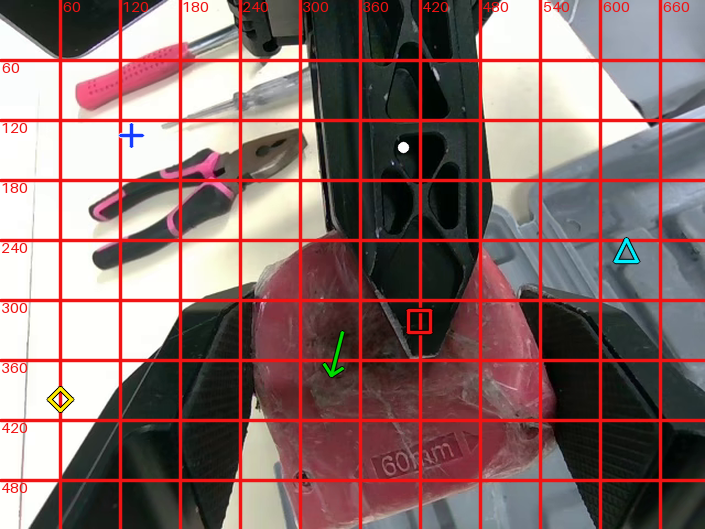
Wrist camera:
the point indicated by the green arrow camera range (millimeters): 85
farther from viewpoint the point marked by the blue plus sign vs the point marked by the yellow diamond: point marked by the blue plus sign
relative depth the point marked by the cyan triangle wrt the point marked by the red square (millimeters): 113
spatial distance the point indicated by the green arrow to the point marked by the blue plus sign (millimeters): 318
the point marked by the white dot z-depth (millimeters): 74
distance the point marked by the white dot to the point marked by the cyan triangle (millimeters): 163
